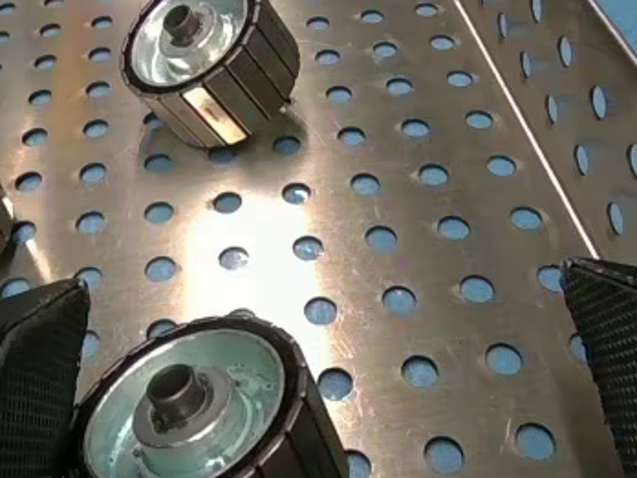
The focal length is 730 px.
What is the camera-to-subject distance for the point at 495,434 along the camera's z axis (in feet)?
0.402

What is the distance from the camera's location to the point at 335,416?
0.125 meters

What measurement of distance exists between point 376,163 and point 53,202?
0.073 meters

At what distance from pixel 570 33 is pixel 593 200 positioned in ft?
0.104

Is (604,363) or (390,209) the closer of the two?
(604,363)

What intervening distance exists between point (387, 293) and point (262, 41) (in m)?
0.060

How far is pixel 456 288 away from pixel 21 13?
0.492ft

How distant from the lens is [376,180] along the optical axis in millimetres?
158

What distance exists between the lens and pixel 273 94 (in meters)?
0.158

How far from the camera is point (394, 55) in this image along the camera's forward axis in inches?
7.10

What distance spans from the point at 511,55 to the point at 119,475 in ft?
0.399

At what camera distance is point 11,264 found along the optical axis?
0.147m

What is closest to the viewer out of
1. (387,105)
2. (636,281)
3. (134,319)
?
(636,281)

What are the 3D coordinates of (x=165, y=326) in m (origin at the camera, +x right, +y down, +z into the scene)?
(-0.030, 0.017, 0.139)

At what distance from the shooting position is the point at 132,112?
0.569 feet

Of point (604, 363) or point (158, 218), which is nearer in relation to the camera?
point (604, 363)

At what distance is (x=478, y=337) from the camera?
13.3cm

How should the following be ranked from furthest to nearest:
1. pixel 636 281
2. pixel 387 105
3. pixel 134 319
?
pixel 387 105 > pixel 134 319 > pixel 636 281

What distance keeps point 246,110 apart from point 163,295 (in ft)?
0.147

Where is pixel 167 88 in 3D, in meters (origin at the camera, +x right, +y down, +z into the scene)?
(-0.033, -0.033, 0.154)

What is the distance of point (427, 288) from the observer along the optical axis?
14.0cm

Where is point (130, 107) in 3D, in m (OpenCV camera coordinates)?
(-0.047, -0.033, 0.175)

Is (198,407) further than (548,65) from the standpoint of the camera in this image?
No
